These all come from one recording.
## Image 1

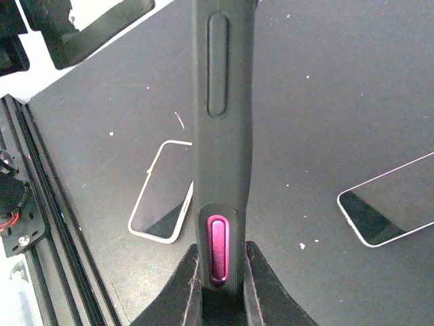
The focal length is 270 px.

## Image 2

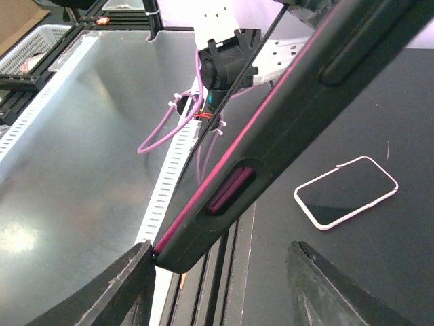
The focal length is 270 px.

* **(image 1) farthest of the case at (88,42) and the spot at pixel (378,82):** spot at pixel (378,82)
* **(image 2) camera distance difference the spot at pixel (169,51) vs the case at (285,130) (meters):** 0.634
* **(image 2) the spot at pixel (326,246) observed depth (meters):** 0.374
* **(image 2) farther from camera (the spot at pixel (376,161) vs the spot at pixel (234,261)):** spot at pixel (376,161)
